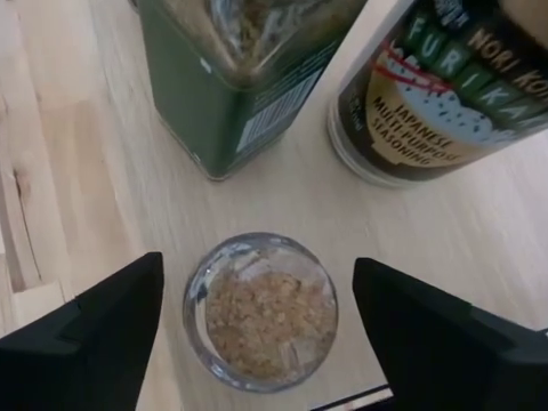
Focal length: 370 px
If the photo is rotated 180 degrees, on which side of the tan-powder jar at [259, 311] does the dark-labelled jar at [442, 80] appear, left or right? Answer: left
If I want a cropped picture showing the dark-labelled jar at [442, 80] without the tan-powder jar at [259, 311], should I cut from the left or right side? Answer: left
